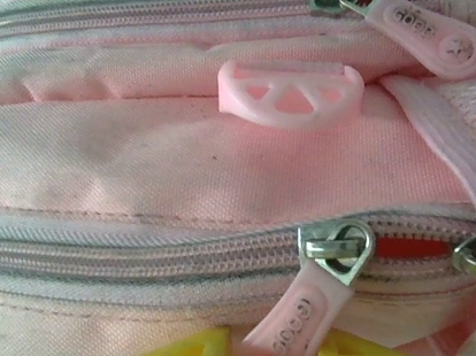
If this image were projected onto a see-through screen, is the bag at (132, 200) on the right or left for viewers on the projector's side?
left

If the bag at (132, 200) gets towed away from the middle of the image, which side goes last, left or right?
right

